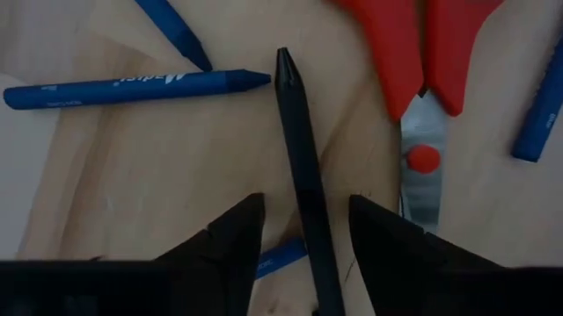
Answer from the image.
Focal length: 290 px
[request] What translation of the gripper, in its own frame, lands the fingertips on the blue pen at (143, 88)? Give it in cm.
[reply] Left by 5.4 centimeters, up by 4.6 centimeters, back by 0.5 centimeters.
[request] What left-right and up-down translation of the end effector aligns it with the black pen at (290, 88), leaving depth alone? Give it in cm.
[reply] Left by 0.8 centimeters, up by 4.6 centimeters.
